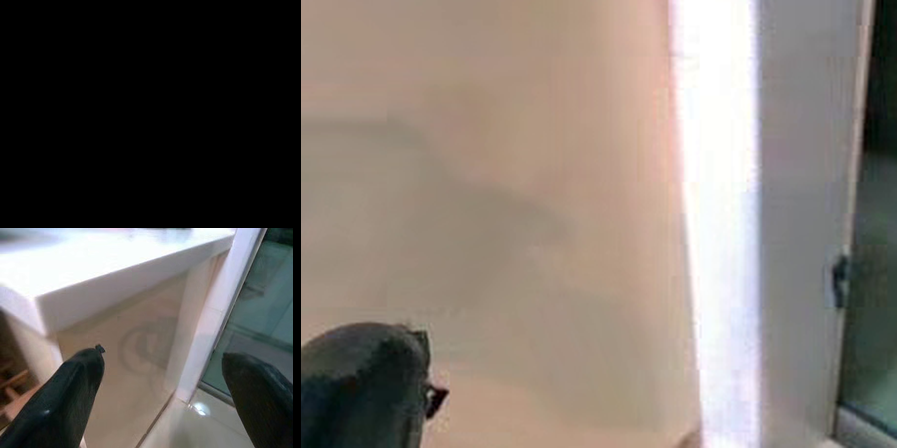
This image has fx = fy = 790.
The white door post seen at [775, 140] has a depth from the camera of 63.0 centimetres.
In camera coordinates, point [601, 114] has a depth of 59.4 centimetres.
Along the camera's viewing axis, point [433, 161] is 49.7 centimetres out.
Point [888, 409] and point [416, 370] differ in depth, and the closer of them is point [416, 370].
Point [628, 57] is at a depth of 59.2 centimetres.
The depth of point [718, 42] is 58.7 centimetres.
